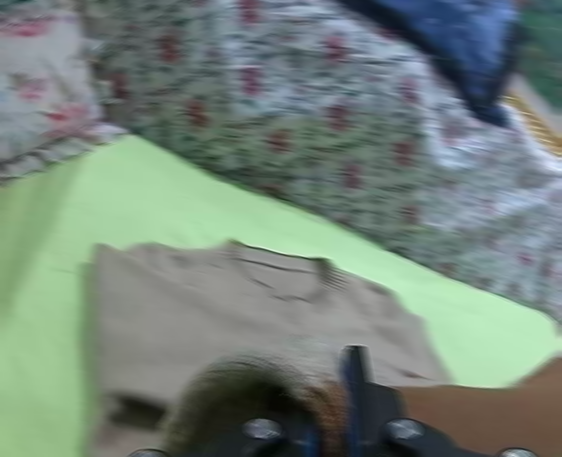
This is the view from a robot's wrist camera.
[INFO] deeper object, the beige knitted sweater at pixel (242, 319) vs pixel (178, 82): pixel (178, 82)
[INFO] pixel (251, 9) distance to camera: 508 millimetres
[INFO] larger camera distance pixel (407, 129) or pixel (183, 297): pixel (407, 129)
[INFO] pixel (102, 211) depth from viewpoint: 417 millimetres
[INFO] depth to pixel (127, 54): 528 millimetres
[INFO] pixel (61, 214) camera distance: 382 millimetres
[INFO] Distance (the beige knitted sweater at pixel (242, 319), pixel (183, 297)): 63 millimetres
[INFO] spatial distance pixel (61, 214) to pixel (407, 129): 545 millimetres
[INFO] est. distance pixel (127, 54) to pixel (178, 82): 108 millimetres
